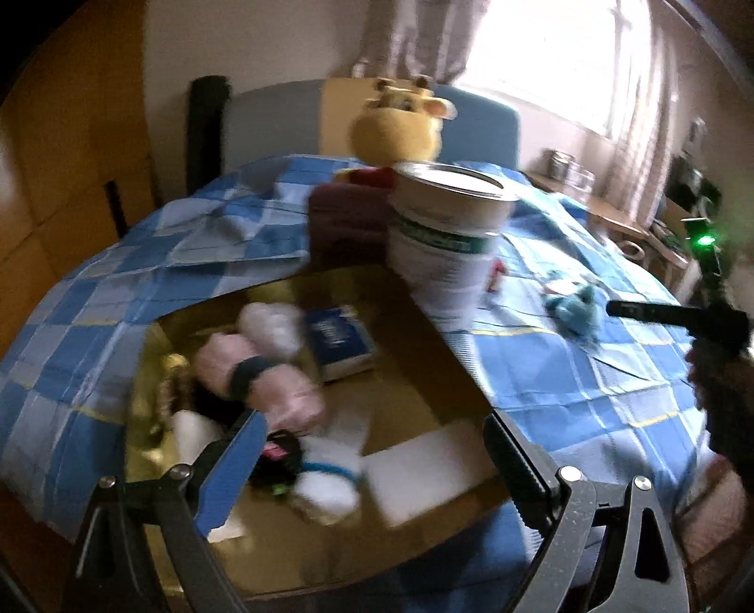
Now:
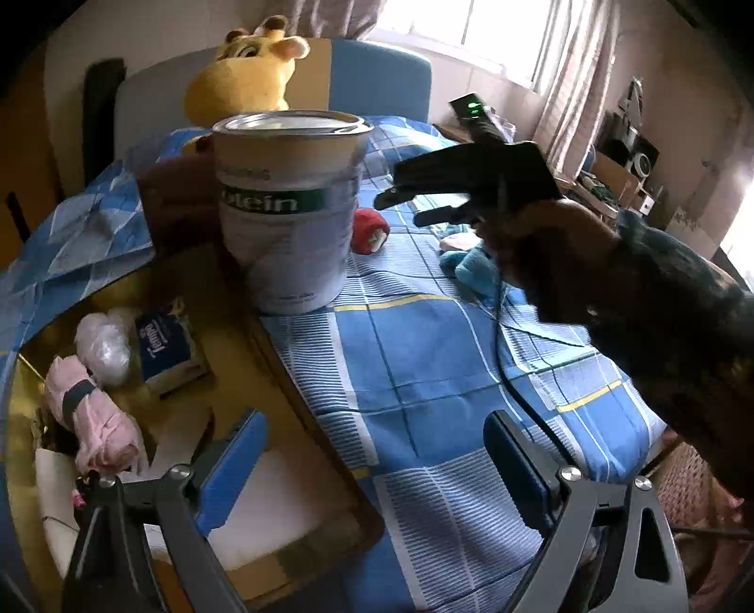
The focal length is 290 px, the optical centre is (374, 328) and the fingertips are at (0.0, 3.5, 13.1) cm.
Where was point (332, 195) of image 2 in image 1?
[490, 244]
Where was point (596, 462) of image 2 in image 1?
[656, 469]
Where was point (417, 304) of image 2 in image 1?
[532, 335]
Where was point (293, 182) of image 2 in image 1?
[469, 230]
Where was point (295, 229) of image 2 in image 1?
[462, 266]
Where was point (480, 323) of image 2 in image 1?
[576, 353]
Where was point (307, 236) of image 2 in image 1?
[468, 272]
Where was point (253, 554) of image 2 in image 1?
[424, 506]
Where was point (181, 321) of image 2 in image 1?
[355, 323]
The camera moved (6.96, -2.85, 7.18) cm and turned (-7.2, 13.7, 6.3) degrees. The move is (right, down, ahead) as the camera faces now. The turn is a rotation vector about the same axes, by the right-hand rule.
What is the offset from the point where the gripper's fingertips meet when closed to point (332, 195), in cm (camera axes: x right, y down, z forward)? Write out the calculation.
Match in image 1: (490, 244)
Lens distortion: too large to triangulate
Depth by eye ≈ 19.3 cm
Right of the camera ≈ -3.0 cm
Down from the camera ≈ -9.6 cm
From the fingertips = (right, down, depth) - fingertips = (-3.0, -9.6, 19.3) - (0.0, 3.5, 13.1) = (-3.0, -13.1, 6.2) cm
Between the fingers? no
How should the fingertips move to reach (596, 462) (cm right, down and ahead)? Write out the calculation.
Match in image 1: (656, 469)
Lens distortion: too large to triangulate
Depth by eye ≈ 18.9 cm
Right of the camera ≈ 20.9 cm
Down from the camera ≈ 12.5 cm
From the fingertips = (right, down, depth) - fingertips = (20.9, 12.5, 18.9) - (0.0, 3.5, 13.1) = (20.9, 9.0, 5.8) cm
Between the fingers? no
